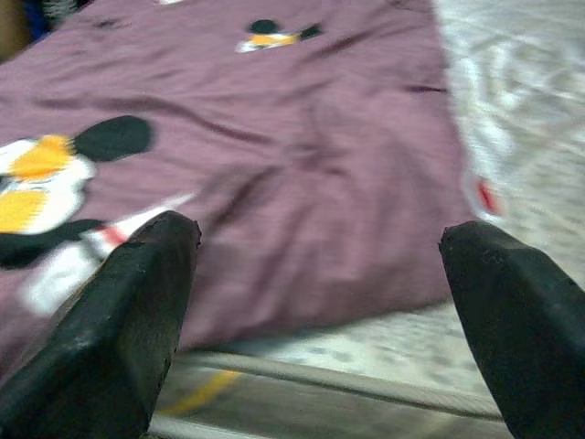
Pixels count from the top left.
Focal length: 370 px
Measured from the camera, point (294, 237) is 26.5cm away.
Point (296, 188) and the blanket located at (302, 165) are 3.2cm apart.
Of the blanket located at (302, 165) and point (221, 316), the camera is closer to point (221, 316).
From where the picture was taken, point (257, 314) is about 26.9cm away.
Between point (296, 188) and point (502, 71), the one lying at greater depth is point (502, 71).
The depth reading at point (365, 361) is 26.2cm.
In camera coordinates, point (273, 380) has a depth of 25.6cm.
